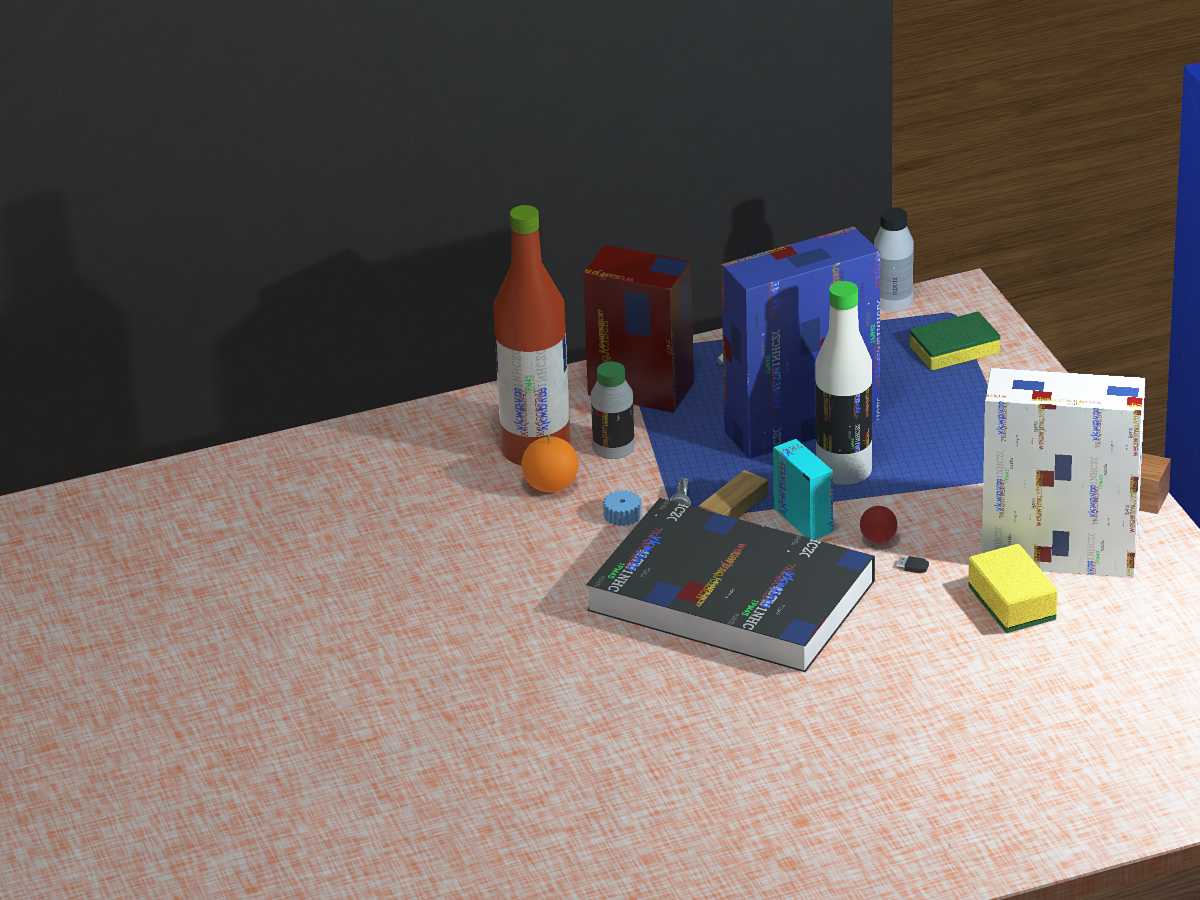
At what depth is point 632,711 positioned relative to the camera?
4420mm

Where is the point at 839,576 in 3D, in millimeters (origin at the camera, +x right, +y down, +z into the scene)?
(247, 131, 4538)

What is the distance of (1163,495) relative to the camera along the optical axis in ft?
15.344

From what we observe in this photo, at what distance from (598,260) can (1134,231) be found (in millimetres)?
2031

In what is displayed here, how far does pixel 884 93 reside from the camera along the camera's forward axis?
525.0 cm

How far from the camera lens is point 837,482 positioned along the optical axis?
15.521 feet

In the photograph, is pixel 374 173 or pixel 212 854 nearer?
pixel 212 854

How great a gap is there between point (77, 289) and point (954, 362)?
997mm

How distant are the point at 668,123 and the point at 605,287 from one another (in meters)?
0.429

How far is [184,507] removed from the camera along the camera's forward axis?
4737 millimetres

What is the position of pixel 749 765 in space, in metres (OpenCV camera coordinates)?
(0.148, 0.312, 4.343)

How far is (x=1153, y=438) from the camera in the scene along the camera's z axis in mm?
6219

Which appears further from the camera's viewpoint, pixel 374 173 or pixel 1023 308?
pixel 1023 308

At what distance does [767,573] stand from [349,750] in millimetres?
485

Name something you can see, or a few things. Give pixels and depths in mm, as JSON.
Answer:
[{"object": "block", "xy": [737, 495], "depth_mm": 4685}]

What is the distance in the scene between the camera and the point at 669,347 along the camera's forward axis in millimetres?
4805

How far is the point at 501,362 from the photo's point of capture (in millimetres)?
4720

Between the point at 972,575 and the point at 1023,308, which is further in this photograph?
the point at 1023,308
